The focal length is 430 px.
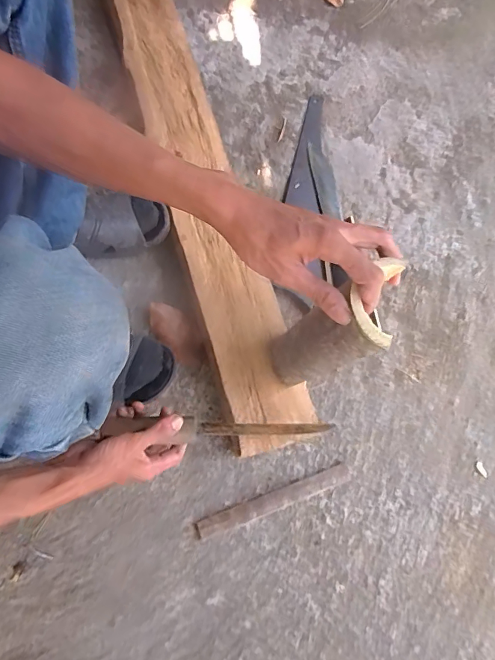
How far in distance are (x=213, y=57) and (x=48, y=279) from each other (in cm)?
74.8

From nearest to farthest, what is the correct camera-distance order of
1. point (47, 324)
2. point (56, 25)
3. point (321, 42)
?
point (47, 324), point (56, 25), point (321, 42)

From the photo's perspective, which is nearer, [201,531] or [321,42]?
[201,531]

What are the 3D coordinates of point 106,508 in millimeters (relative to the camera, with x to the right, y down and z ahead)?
(-195, 235, 626)

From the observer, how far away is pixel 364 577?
659 mm

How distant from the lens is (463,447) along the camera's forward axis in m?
0.706

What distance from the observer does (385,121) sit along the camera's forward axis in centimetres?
78.8

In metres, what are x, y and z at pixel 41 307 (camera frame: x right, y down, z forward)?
(-0.098, -0.012, 0.202)

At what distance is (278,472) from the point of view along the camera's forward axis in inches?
26.20

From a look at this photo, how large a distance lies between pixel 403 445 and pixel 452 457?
0.074m

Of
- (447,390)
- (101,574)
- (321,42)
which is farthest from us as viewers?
(321,42)

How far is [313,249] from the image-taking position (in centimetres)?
34.3

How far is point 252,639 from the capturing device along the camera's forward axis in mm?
630

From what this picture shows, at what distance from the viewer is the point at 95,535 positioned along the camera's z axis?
2.035 ft

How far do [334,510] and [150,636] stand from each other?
286mm

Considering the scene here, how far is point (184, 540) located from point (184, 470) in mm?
84

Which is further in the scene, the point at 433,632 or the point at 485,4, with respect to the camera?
the point at 485,4

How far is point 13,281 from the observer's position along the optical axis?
0.197m

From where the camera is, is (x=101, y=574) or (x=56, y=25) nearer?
(x=56, y=25)

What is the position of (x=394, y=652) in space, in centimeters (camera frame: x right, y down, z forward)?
(18.7, 40.7, 65.0)

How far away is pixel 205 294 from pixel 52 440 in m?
0.433

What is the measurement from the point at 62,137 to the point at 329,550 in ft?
2.026

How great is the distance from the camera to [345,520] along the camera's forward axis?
67.0 cm
